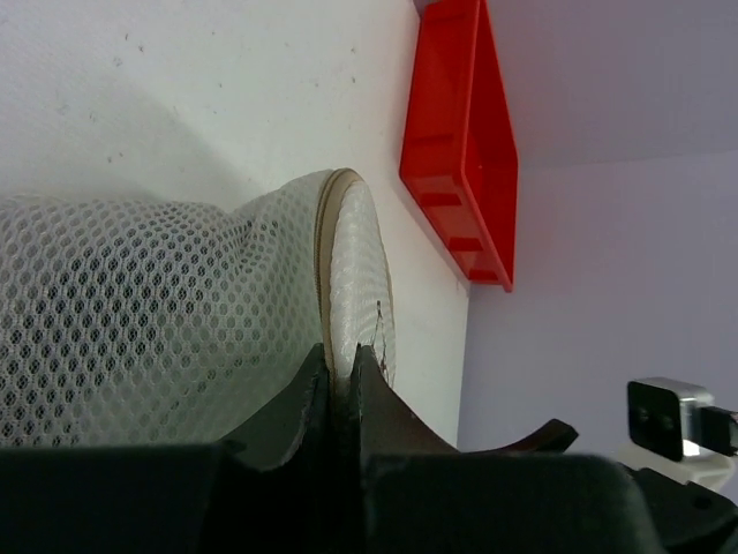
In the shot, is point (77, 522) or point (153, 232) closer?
point (77, 522)

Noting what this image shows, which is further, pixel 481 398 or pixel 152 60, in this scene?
pixel 481 398

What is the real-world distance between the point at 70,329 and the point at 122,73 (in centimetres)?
12.1

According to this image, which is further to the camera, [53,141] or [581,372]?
[581,372]

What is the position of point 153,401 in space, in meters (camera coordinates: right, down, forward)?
(-0.077, 0.042, 0.154)

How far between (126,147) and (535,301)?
0.787 metres

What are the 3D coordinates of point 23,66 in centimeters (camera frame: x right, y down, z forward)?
(-13.1, -8.0, 16.6)

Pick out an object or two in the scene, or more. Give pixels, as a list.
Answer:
- mesh side wall (138,312)

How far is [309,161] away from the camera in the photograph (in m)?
0.345

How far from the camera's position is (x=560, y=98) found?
74.7 cm

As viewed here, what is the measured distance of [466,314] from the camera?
844 mm

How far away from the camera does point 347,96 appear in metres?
0.402

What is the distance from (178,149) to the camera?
0.231m

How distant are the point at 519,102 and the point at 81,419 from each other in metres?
0.787

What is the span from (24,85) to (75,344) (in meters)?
0.099

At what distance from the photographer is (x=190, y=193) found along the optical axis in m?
0.239

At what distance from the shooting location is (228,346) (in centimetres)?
15.9

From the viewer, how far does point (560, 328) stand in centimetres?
83.0
